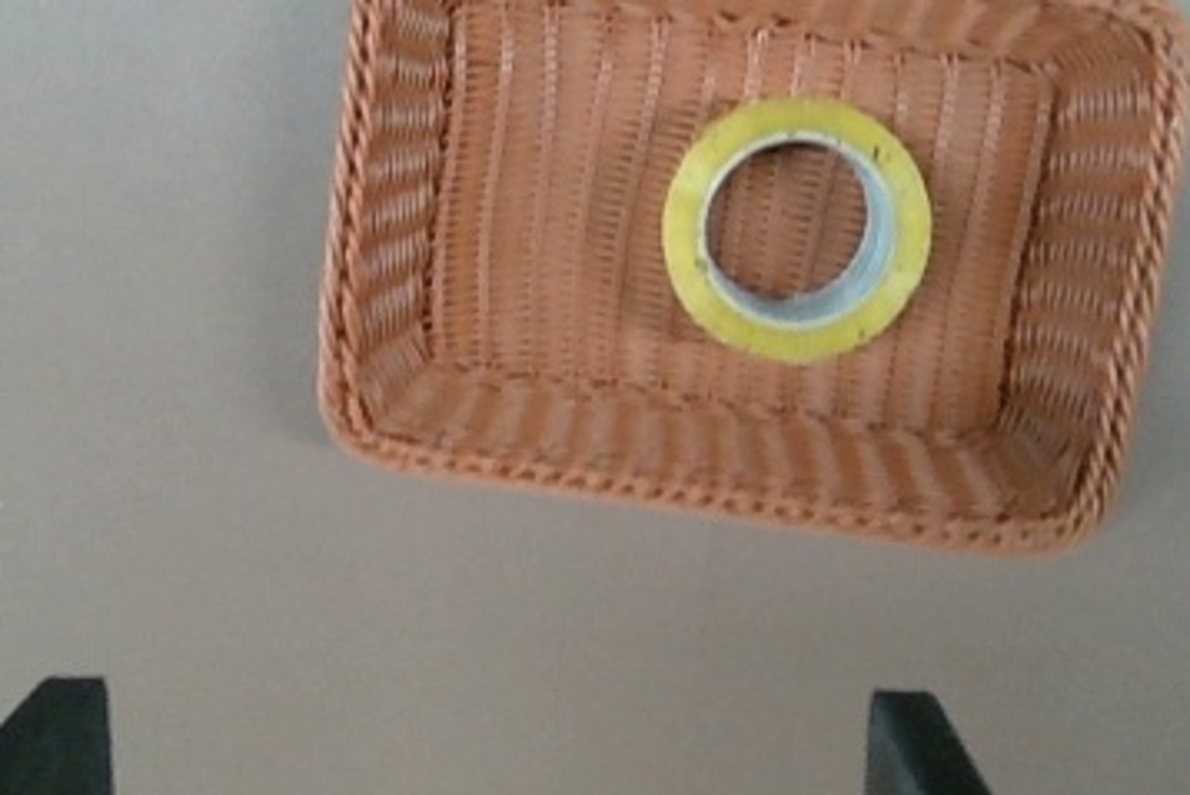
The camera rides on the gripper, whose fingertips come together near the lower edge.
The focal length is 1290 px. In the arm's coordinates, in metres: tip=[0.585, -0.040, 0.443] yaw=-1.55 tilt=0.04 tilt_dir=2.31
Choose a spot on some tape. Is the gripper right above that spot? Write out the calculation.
Tape: at (839, 317)
Where the gripper would land: (580, 297)
Offset right in the picture ≈ 0.112 m
Offset up in the picture ≈ -0.003 m
Picture right, in the arm's axes = (cos(yaw), sin(yaw)) = (cos(-1.55), sin(-1.55)) = (0.021, -1.000)
Picture up, in the arm's axes = (-sin(yaw), cos(yaw)) = (1.000, 0.021)
Move = offset right * picture right + offset up * picture up = 0.112 * (0.021, -1.000) + (-0.003) * (1.000, 0.021) = (-0.001, -0.112) m
Target = tip + move = (0.585, -0.040) + (-0.001, -0.112) = (0.584, -0.152) m
Length of the move = sqrt((-0.001)^2 + (-0.112)^2) = 0.112 m
Lined up (within 0.02 m)? 0.112 >= 0.02, so no
